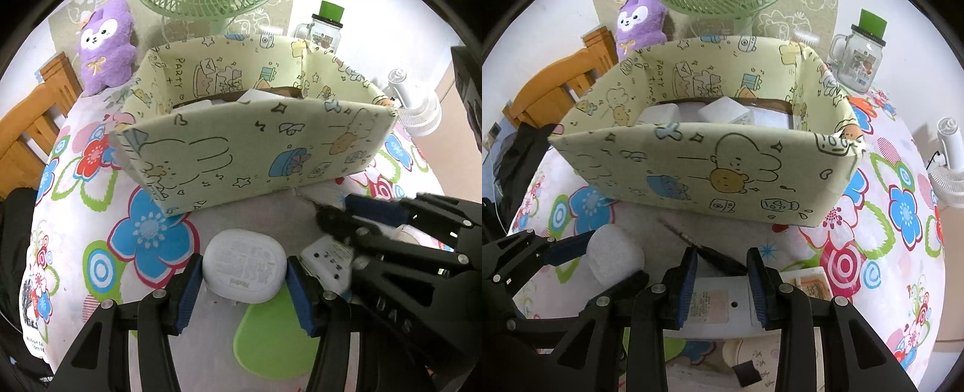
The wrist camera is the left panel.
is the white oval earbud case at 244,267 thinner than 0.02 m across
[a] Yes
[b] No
b

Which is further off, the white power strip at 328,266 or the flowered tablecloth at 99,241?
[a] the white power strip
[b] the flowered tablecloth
b

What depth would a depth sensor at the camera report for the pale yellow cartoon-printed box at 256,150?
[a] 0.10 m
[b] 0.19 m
a

